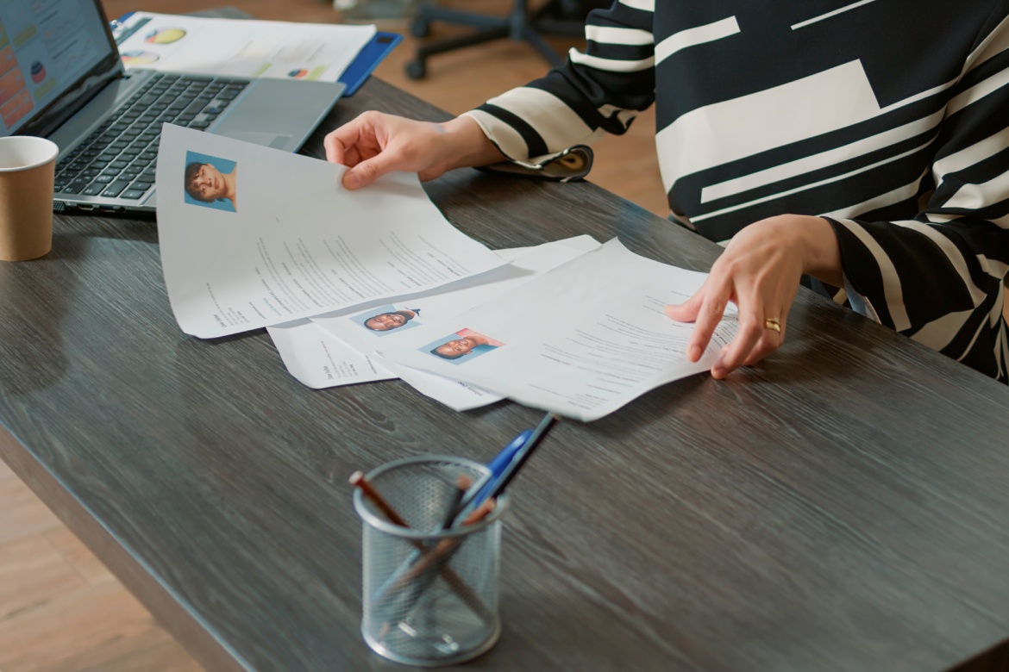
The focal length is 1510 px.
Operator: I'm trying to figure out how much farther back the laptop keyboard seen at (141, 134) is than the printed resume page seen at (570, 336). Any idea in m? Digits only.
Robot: 0.27
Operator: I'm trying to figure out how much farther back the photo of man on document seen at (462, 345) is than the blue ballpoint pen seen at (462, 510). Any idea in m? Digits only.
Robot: 0.25
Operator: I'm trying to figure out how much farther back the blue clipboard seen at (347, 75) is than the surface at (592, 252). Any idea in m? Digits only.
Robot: 0.35
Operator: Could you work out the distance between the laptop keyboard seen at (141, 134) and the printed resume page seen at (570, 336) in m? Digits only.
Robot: 0.55
